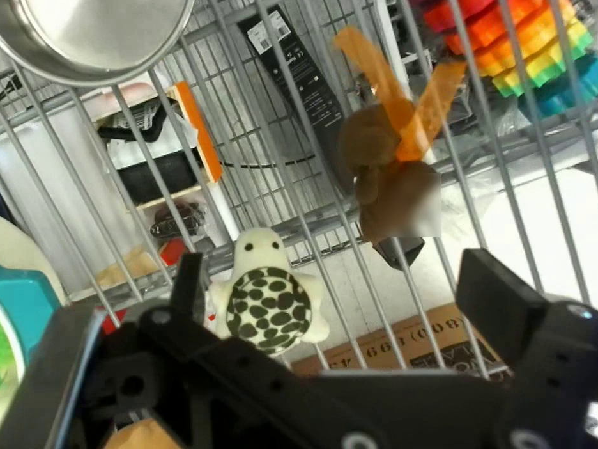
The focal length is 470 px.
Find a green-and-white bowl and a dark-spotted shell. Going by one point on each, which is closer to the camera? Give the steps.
Green-and-white bowl: pixel (16, 289), depth ≈ 20.7 cm
Dark-spotted shell: pixel (270, 305), depth ≈ 24.7 cm
Compare the depths: 20.7 < 24.7
Closer to the camera: green-and-white bowl
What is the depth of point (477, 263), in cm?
15.0
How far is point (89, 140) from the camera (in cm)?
67.1
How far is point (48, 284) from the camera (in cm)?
21.3
